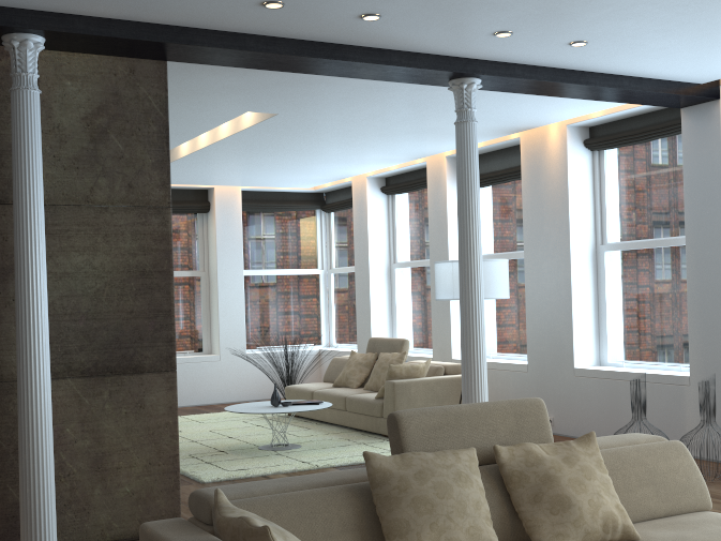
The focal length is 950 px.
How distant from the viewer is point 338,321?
14045 millimetres

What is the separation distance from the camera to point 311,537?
3.44m

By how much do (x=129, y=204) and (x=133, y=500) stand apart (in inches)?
70.0

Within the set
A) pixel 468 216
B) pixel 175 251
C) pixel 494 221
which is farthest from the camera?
pixel 175 251

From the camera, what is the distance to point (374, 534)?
3555mm

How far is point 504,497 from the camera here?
3.89m

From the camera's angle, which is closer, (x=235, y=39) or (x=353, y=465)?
(x=235, y=39)

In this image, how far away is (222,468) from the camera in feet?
25.9

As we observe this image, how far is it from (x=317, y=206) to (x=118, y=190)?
8528mm

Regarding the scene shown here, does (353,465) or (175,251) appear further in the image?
(175,251)

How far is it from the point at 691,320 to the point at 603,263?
148cm

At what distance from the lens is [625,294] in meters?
8.98

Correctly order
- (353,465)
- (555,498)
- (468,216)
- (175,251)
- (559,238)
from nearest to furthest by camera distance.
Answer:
(555,498) < (468,216) < (353,465) < (559,238) < (175,251)

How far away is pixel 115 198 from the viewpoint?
5.65m

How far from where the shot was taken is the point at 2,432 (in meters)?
5.28

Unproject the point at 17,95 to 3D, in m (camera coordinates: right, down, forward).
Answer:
(-1.86, -0.95, 5.14)

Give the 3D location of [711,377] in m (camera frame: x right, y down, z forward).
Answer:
(2.56, 0.78, 6.96)

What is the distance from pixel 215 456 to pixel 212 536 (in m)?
5.25

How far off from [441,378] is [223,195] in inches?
200

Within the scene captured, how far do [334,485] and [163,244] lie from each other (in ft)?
8.39

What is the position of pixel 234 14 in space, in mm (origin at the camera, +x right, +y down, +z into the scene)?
(-698, -1411, 5266)

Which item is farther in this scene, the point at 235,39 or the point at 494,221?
the point at 494,221

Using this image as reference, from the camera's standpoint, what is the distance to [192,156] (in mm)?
10322
